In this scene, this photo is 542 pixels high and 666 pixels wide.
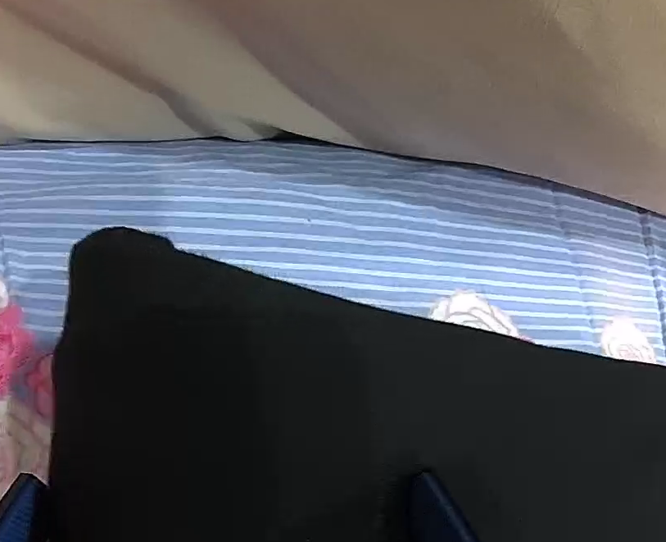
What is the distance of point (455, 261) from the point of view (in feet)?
0.621

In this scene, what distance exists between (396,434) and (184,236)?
0.095 m

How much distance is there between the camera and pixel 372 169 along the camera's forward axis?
0.206 meters

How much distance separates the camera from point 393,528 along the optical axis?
0.371 ft

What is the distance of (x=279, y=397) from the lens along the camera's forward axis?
0.402 ft

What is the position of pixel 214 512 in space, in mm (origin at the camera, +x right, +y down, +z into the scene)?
(-26, 55, 103)

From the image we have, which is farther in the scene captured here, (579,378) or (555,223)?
(555,223)

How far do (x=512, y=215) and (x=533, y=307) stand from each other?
0.148ft

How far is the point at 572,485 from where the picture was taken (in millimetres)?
140

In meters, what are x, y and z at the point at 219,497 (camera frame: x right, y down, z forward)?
(-0.025, 0.052, 0.105)

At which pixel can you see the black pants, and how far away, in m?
[391, 450], 0.125 m

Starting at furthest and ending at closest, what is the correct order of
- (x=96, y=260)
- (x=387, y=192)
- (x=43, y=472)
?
1. (x=387, y=192)
2. (x=96, y=260)
3. (x=43, y=472)

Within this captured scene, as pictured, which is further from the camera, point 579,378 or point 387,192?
point 387,192

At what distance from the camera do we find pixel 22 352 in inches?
4.88

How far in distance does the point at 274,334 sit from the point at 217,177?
0.080 metres

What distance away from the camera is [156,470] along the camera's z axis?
0.105 meters

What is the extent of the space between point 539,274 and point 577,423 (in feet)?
0.219

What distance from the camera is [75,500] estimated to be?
0.099m
